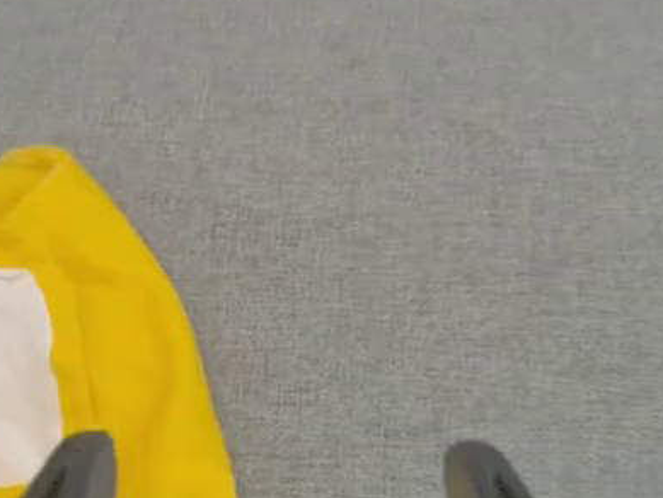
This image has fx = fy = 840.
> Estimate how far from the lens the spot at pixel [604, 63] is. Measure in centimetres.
27.9
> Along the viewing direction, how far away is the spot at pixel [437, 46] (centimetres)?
28.5
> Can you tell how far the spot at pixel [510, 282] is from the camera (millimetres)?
233
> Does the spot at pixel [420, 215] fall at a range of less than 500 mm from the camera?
yes
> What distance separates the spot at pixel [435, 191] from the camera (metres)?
0.251
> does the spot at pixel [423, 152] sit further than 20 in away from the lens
no
